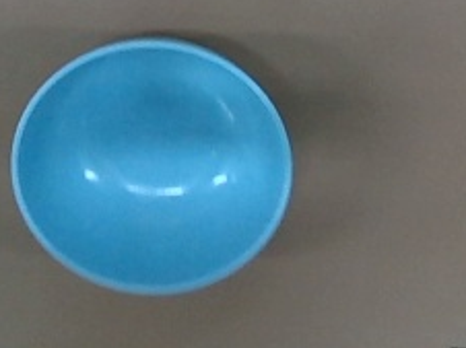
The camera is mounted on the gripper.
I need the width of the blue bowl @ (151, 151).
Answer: 13.5 centimetres
